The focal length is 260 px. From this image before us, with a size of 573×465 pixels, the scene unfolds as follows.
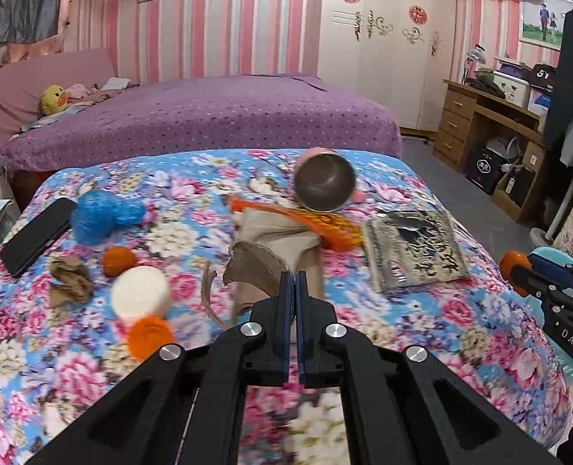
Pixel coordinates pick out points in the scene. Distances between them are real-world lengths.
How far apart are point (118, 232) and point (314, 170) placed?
0.853ft

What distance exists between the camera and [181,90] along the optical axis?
4.278ft

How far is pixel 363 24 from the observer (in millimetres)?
1704

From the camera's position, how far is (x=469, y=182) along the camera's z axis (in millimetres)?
1649

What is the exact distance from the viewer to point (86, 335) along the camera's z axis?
163 millimetres

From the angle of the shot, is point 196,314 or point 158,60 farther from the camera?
point 158,60

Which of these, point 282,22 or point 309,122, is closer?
point 309,122

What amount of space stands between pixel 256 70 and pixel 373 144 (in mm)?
2078

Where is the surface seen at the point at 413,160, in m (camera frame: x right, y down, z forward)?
(1.042, -0.582, 1.888)

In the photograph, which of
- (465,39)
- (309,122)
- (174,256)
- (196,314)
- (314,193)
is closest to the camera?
(196,314)

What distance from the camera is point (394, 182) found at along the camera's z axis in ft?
1.259

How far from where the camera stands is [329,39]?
1.781 metres

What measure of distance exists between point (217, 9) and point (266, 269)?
298.3 centimetres

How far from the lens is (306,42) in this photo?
2199 millimetres

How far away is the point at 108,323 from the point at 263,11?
9.783 ft

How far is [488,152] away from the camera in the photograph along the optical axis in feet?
4.807

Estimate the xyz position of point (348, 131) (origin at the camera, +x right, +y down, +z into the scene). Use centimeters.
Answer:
(24.8, -40.3, 96.1)

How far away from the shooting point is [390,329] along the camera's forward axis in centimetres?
19.4

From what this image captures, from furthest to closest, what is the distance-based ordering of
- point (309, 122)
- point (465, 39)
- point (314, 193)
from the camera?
point (465, 39), point (309, 122), point (314, 193)

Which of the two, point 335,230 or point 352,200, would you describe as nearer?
point 335,230

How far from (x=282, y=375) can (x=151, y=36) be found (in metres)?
3.156

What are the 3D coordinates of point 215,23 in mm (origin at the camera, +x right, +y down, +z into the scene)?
(-766, -2167, 1964)

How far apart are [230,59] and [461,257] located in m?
2.869
